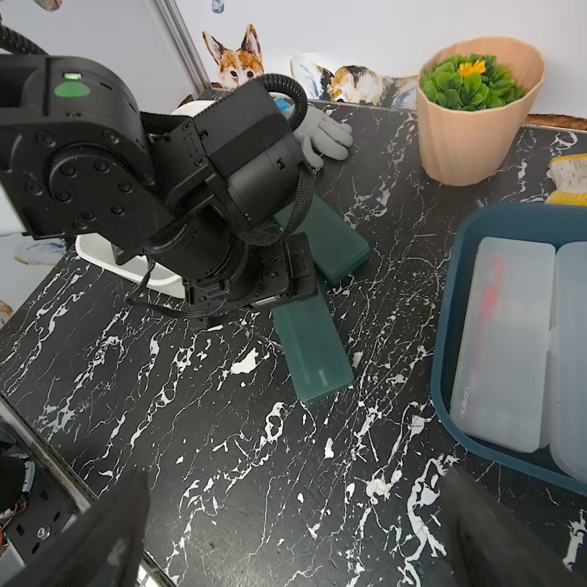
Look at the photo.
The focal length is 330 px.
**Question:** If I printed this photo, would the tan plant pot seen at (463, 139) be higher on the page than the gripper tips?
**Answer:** Yes.

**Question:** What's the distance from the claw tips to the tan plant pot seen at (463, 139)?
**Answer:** About 0.429 m.

